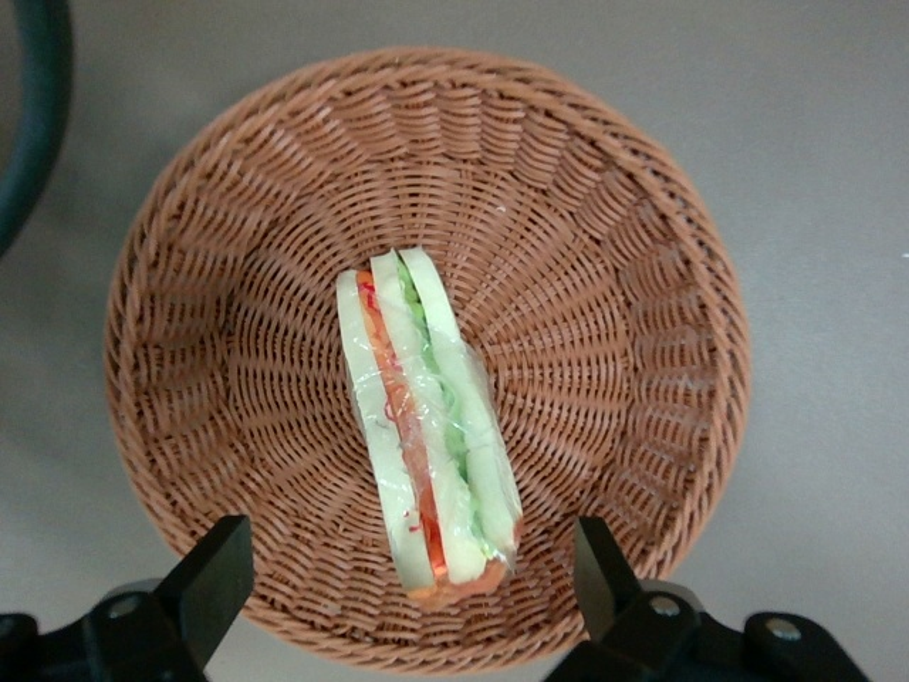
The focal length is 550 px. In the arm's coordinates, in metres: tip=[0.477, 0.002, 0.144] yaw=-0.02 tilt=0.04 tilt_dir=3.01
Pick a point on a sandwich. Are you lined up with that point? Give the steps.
Sandwich: at (423, 411)
Going straight down, the gripper lands at: (429, 475)
Error right in the image: about -0.003 m
Error up in the image: about 0.019 m
Image right, in the arm's axes = (cos(yaw), sin(yaw)) = (cos(-0.02), sin(-0.02)) = (1.000, -0.020)
Image up, in the arm's axes = (-sin(yaw), cos(yaw)) = (0.020, 1.000)
Move = error right * image right + error up * image up = -0.003 * (1.000, -0.020) + 0.019 * (0.020, 1.000) = (-0.003, 0.019) m
Goal = tip + move = (0.477, 0.002) + (-0.003, 0.019) = (0.474, 0.021) m
Distance to move = sqrt((-0.003)^2 + 0.019^2) = 0.019 m
Lined up (within 0.02 m)? 0.019 < 0.02, so yes
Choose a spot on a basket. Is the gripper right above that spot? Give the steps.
Basket: at (575, 249)
Going straight down, the gripper lands at: (429, 475)
Error right in the image: about 0.066 m
Error up in the image: about 0.081 m
Image right, in the arm's axes = (cos(yaw), sin(yaw)) = (cos(-0.02), sin(-0.02)) = (1.000, -0.020)
Image up, in the arm's axes = (-sin(yaw), cos(yaw)) = (0.020, 1.000)
Move = error right * image right + error up * image up = 0.066 * (1.000, -0.020) + 0.081 * (0.020, 1.000) = (0.068, 0.080) m
Goal = tip + move = (0.477, 0.002) + (0.068, 0.080) = (0.545, 0.082) m
Distance to move = sqrt(0.068^2 + 0.080^2) = 0.105 m
Lined up (within 0.02 m)? 0.105 >= 0.02, so no
